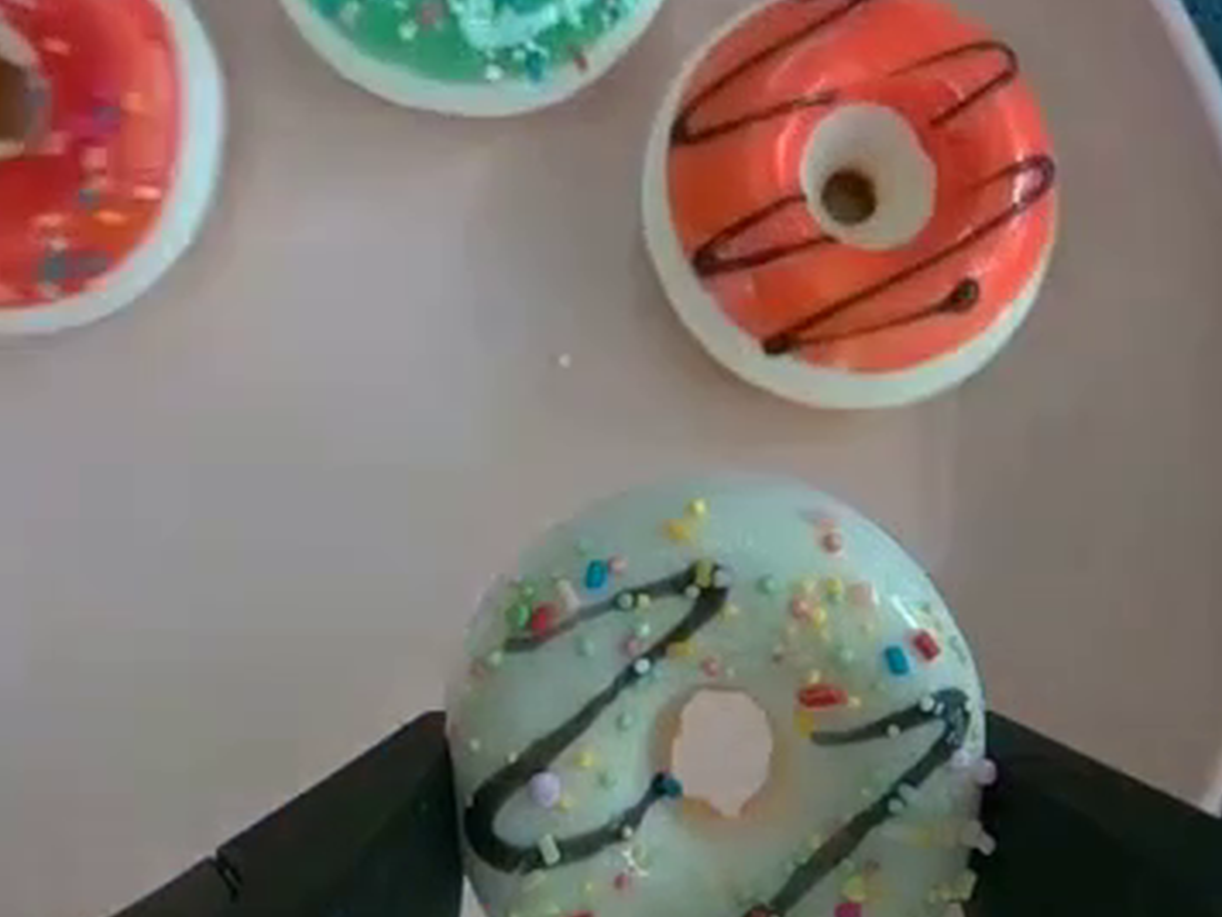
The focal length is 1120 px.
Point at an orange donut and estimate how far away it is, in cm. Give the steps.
Location: (852, 91)
Edge pixels: (647, 195), (1055, 195)
Span in the image = 1055 - 647 = 408 px
Real span ≈ 4.6 cm
Depth = focal length × real span / span in the image = 1120 × 4.6 / 408 = 12.6 cm
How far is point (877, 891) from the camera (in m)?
0.09
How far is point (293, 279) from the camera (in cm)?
13.8
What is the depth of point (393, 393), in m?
0.14
